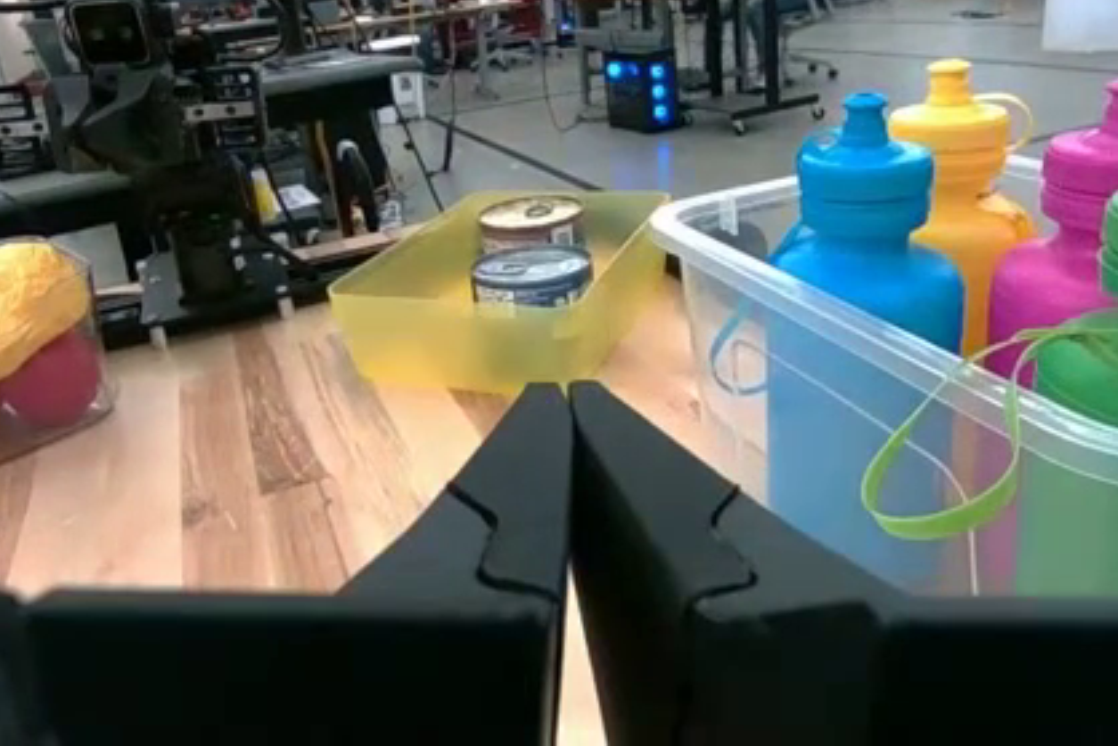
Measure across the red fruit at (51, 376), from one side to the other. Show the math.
Real size ≈ 5.2 cm
Edge pixels: (35, 356), (82, 415)
Size in pixels = √((82 − 35)² + (415 − 356)²) = 75 px
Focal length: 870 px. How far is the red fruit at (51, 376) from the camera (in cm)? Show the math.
Depth = focal length × real size / size in pixels = 870 × 5.2 / 75 = 60.3 cm
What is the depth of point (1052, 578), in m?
0.234
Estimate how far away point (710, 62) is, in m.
5.384
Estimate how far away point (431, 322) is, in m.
0.571
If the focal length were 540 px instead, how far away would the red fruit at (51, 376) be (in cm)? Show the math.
Depth = focal length × real size / size in pixels = 540 × 5.2 / 75 = 37.4 cm
